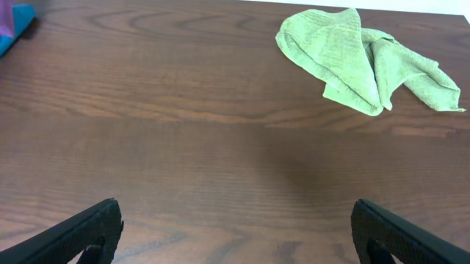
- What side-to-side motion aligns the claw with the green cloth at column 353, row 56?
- 21.4 centimeters to the right
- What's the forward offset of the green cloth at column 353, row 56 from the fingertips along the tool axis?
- 37.2 centimeters
